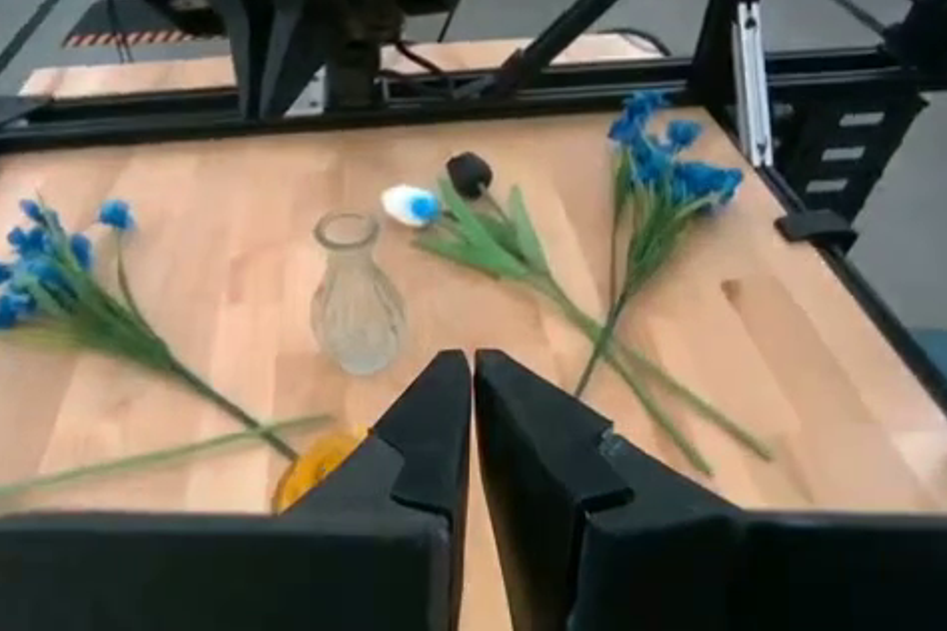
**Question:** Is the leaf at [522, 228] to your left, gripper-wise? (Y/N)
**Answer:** N

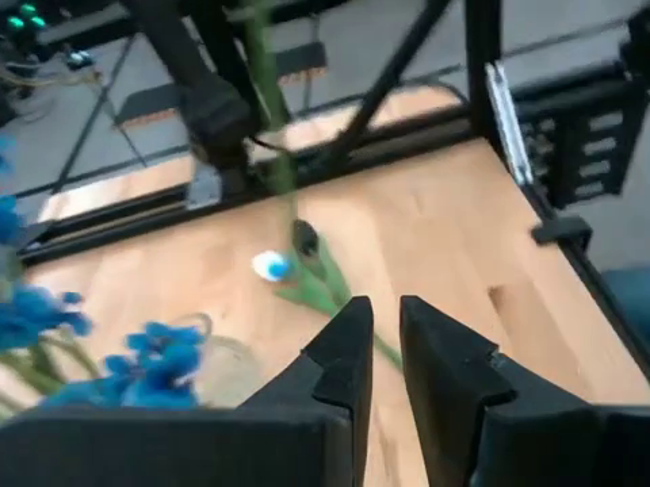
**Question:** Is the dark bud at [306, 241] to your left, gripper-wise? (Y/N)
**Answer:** Y

